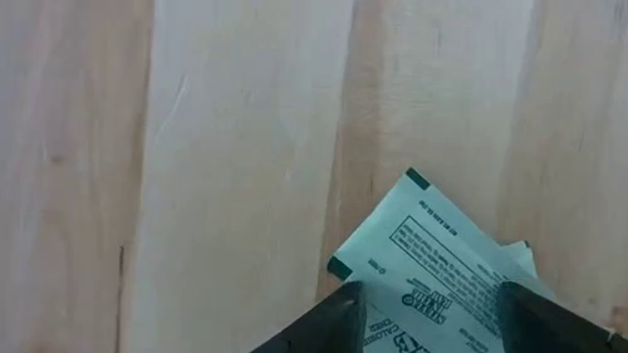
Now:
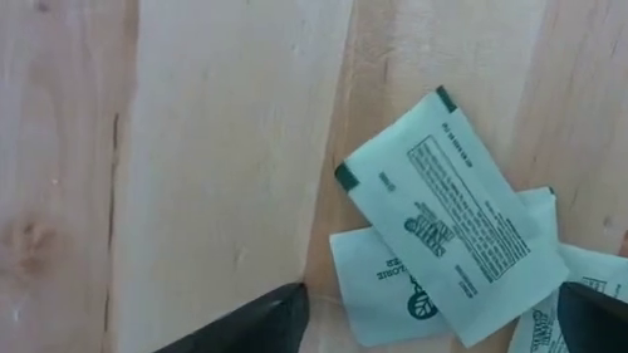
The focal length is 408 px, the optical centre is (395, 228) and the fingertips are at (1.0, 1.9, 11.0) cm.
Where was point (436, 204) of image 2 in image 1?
[428, 277]
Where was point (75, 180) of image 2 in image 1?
[83, 309]
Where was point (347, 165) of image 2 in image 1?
[337, 258]
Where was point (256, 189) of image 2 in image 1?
[256, 298]
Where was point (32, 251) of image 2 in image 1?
out of view
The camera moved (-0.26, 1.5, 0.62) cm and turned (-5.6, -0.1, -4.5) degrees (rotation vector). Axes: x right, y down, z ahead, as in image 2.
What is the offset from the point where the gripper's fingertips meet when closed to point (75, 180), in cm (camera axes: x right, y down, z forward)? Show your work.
Same point in image 1: (83, 309)
Lens distortion: small
Corrected for the turn = (83, 309) rotated by (5.6, 0.1, 4.5) degrees = (84, 244)
Shift in y = 244 - 180 = 64 px
Pixels from centre = 244 - 228 = 16 px
Depth = (focal length · move down - pixels from centre · move ahead) / shift = (408 · 1.5 - 16 · 0.62) / 64 = (612 - 9.92) / 64 = 602.08 / 64 = 9.4 cm
Right of the camera = (x - centre x) · depth / focal length = (75 - 395) · 9.4 / 408 = -7.4 cm
Down from the camera = (y - centre y) · depth / focal length = (180 - 228) · 9.4 / 408 = -1.1 cm
From the fingertips = (right, down, depth) - fingertips = (-7.4, -1.1, 9.4) - (1.0, 1.9, 11.0) = (-8.4, -3.0, -1.6) cm
Between the fingers? no
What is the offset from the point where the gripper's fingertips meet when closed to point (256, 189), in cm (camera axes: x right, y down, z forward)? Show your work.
Same point in image 1: (256, 298)
Lens distortion: small
Corrected for the turn = (256, 298) rotated by (5.6, 0.1, 4.5) degrees = (255, 247)
Shift in y = 247 - 189 = 58 px
Pixels from centre = 247 - 228 = 19 px
Depth = (focal length · move down - pixels from centre · move ahead) / shift = (408 · 1.5 - 19 · 0.62) / 58 = (612 - 11.78) / 58 = 600.22 / 58 = 10.3 cm
Right of the camera = (x - centre x) · depth / focal length = (256 - 395) · 10.3 / 408 = -3.5 cm
Down from the camera = (y - centre y) · depth / focal length = (189 - 228) · 10.3 / 408 = -1.0 cm
From the fingertips = (right, down, depth) - fingertips = (-3.5, -1.0, 10.3) - (1.0, 1.9, 11.0) = (-4.5, -2.9, -0.7) cm
Between the fingers? no
